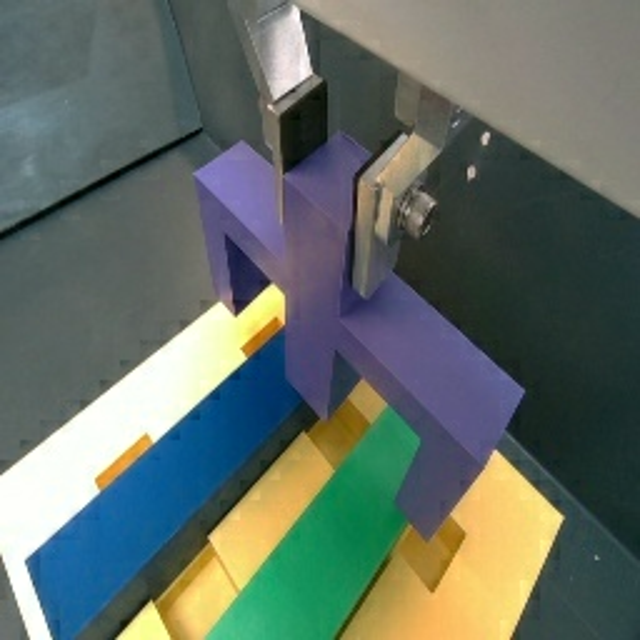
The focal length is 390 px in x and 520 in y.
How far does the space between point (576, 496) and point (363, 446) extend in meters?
0.185

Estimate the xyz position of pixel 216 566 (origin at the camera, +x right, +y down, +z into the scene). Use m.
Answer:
(-0.055, 0.105, 0.221)

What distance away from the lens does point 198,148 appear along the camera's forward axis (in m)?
0.470

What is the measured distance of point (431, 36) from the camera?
0.070 meters

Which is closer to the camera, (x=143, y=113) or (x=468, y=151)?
(x=468, y=151)

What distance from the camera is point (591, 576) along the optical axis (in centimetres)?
25.6

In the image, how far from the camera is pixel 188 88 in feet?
1.555

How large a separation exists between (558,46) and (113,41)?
0.502m

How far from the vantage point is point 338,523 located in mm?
186

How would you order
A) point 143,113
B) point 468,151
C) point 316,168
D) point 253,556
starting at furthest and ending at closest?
point 143,113 > point 468,151 > point 253,556 > point 316,168

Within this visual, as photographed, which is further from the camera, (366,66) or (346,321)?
(366,66)

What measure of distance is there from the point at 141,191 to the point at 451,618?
40.9 cm

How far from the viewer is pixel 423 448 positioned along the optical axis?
0.466ft

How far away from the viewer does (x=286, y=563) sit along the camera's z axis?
0.176 meters

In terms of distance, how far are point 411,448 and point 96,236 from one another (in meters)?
0.343

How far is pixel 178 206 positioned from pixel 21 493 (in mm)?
262

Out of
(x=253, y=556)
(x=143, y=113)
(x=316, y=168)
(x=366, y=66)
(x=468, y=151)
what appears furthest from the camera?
(x=143, y=113)

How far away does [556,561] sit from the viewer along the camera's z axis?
260 millimetres

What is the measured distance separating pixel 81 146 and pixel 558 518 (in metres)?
0.489

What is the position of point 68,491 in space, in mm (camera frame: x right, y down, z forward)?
(-134, 71, 213)

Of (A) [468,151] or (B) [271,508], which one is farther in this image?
(A) [468,151]

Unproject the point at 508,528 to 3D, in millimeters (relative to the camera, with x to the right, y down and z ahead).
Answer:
(109, 87, 215)

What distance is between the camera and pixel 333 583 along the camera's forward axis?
0.173 metres
